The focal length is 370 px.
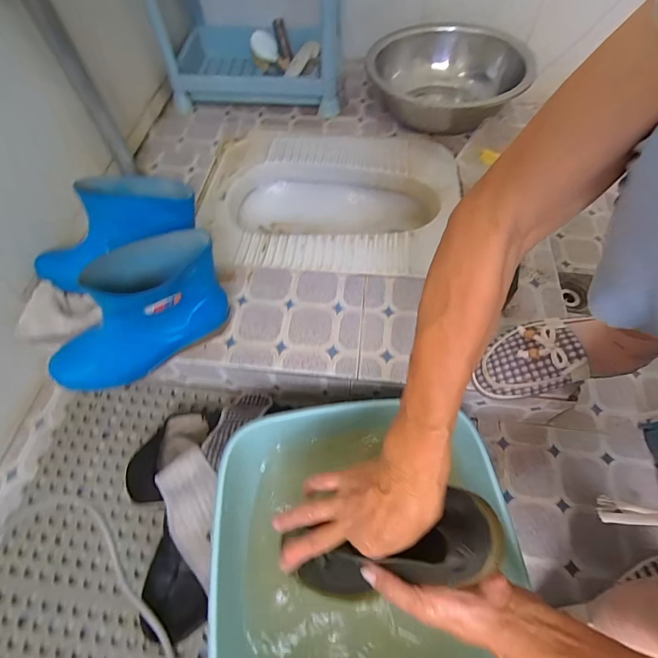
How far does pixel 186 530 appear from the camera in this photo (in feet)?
1.540

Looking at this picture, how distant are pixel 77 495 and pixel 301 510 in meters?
0.388

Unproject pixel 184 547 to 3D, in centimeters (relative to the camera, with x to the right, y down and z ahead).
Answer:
(-18.0, 27.2, 46.4)

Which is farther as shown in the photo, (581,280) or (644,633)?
(581,280)

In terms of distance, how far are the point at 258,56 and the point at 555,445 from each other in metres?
1.078

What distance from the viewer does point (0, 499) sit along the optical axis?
1.757 ft

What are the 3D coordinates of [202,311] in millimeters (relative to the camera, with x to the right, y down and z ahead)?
(-170, -23, 503)

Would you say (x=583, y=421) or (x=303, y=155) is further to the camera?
(x=303, y=155)

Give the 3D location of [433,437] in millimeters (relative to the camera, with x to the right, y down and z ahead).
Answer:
(83, 86, 295)

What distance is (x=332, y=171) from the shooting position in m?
0.775

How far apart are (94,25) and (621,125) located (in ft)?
3.019

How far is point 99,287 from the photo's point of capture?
426 mm

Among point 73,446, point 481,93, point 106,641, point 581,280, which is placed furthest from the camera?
point 481,93

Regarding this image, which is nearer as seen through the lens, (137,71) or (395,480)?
(395,480)

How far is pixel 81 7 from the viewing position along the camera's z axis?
0.682 meters

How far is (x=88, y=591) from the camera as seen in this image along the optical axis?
1.560 ft

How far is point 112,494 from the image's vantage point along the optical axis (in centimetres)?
53.1

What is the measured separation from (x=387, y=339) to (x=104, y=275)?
0.366 m

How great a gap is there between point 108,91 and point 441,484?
960 mm

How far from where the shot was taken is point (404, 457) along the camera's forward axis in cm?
30.5

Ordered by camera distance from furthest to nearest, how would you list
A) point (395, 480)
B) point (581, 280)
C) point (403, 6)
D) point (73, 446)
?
point (403, 6) → point (581, 280) → point (73, 446) → point (395, 480)

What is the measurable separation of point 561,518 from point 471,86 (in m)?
0.820

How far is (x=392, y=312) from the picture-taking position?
557mm
